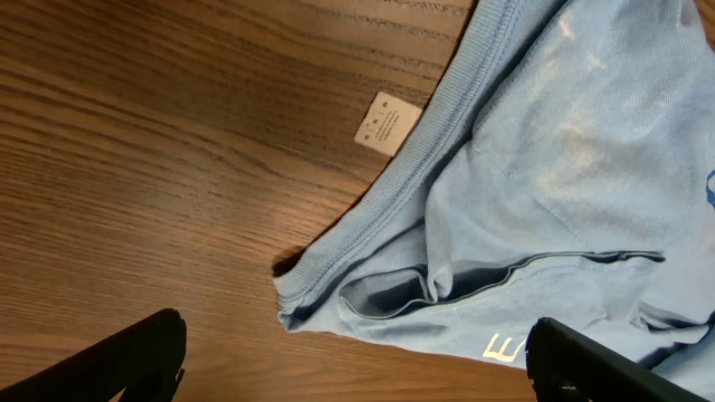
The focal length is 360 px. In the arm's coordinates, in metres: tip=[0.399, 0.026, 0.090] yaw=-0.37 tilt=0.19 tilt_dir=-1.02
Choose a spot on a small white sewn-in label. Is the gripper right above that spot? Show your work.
Small white sewn-in label: at (393, 115)
Going straight down, the gripper lands at: (327, 164)
Gap right in the picture ≈ 0.031 m
Gap up in the picture ≈ 0.023 m
Picture right, in the arm's axes = (cos(yaw), sin(yaw)) = (cos(-0.37), sin(-0.37)) = (0.932, -0.362)
Picture up, in the arm's axes = (-sin(yaw), cos(yaw)) = (0.362, 0.932)
Move = gap right · picture right + gap up · picture up = 0.031 · (0.932, -0.362) + 0.023 · (0.362, 0.932) = (0.037, 0.010) m
Target = tip + move = (0.399, 0.026) + (0.037, 0.010) = (0.436, 0.036) m
Length of the move = √(0.037² + 0.010²) = 0.038 m
Lined up (within 0.02 m)? 0.038 ≥ 0.02, so no
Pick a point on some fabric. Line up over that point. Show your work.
Fabric: at (532, 217)
Going straight down, the gripper lands at: (327, 164)
Gap right in the picture ≈ 0.110 m
Gap up in the picture ≈ -0.034 m
Picture right, in the arm's axes = (cos(yaw), sin(yaw)) = (cos(-0.37), sin(-0.37)) = (0.932, -0.362)
Picture up, in the arm's axes = (-sin(yaw), cos(yaw)) = (0.362, 0.932)
Move = gap right · picture right + gap up · picture up = 0.110 · (0.932, -0.362) + (-0.034) · (0.362, 0.932) = (0.090, -0.072) m
Target = tip + move = (0.399, 0.026) + (0.090, -0.072) = (0.489, -0.046) m
Length of the move = √(0.090² + (-0.072)²) = 0.115 m
Already lined up (within 0.02 m)? 0.115 ≥ 0.02, so no
